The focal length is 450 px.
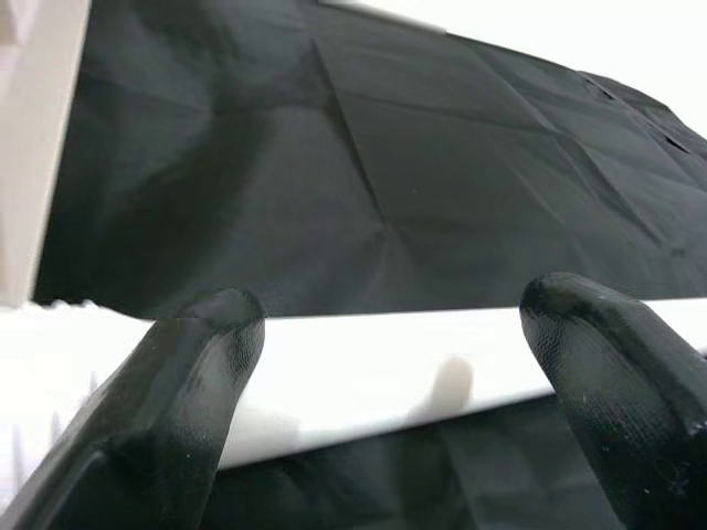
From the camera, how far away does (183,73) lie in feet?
0.936

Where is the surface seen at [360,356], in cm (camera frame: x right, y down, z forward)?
(0.0, 2.6, 12.8)

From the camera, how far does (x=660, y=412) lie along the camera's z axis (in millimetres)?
62

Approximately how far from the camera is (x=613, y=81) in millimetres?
715

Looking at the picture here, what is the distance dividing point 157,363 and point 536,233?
0.978 feet

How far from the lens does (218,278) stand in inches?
7.52

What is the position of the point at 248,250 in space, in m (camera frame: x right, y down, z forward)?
(-0.053, -0.007, 0.209)

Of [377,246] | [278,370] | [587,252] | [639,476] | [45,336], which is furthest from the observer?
[587,252]

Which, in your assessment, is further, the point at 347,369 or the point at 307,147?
the point at 307,147

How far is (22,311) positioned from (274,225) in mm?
139

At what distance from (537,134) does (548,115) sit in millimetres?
70

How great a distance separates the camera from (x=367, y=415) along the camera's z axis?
0.126 meters

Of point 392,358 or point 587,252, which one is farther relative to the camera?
point 587,252

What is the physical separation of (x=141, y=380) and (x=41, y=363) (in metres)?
0.041

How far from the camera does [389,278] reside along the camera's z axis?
0.772 feet

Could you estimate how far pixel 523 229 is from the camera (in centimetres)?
31.5

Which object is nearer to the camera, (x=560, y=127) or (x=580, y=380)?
(x=580, y=380)

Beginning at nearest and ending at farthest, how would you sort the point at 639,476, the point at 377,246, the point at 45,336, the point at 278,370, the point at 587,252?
the point at 639,476 < the point at 45,336 < the point at 278,370 < the point at 377,246 < the point at 587,252

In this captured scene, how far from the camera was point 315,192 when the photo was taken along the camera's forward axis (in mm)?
259

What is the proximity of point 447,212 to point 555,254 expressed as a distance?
3.22 inches

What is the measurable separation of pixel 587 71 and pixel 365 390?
741mm

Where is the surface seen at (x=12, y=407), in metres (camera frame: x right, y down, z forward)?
(-0.065, 0.027, 0.082)

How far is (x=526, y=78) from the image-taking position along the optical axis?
0.560m
